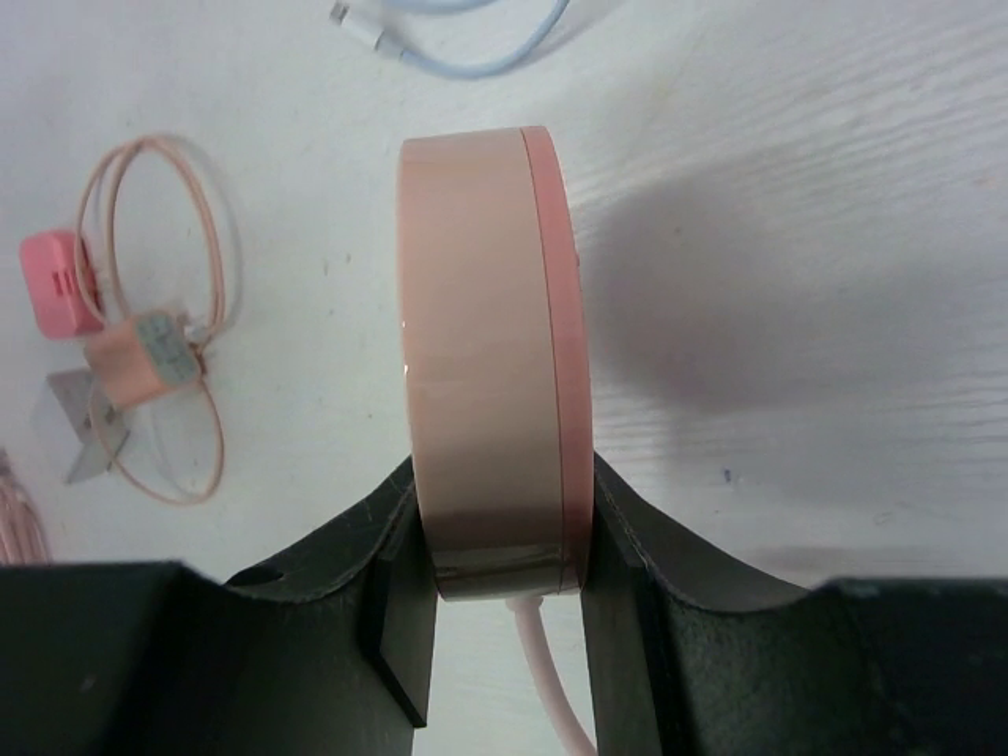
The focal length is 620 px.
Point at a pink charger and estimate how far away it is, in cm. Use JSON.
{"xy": [498, 389], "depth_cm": 9.2}
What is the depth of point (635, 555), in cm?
8.4
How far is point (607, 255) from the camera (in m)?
0.199
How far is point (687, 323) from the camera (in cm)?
19.0
